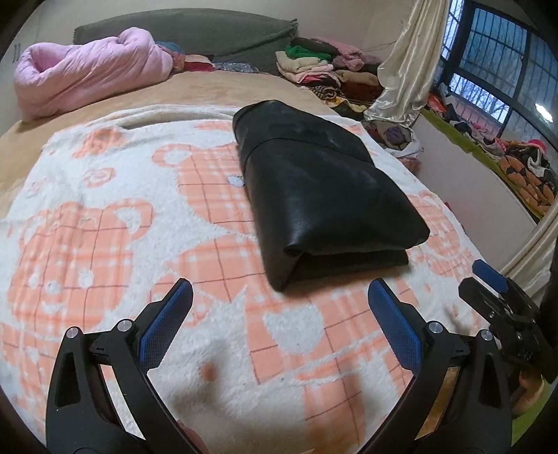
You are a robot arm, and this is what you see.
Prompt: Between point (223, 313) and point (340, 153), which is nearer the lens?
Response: point (223, 313)

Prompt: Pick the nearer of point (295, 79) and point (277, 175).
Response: point (277, 175)

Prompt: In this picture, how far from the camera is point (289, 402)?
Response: approx. 5.0 inches

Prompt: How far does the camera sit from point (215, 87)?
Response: approx. 32.4 inches

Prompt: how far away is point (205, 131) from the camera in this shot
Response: approx. 16.5 inches

